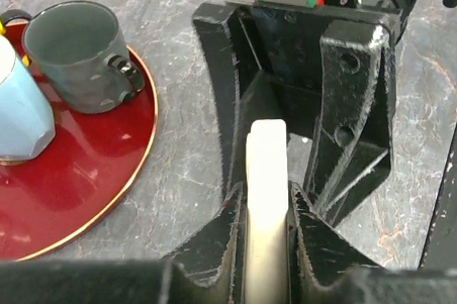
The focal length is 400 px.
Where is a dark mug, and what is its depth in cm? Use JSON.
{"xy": [73, 40], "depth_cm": 41.7}
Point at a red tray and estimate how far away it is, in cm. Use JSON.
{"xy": [37, 204], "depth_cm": 38.3}
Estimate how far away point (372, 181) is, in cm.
21.1
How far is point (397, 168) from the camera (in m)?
0.42
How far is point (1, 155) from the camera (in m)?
0.38
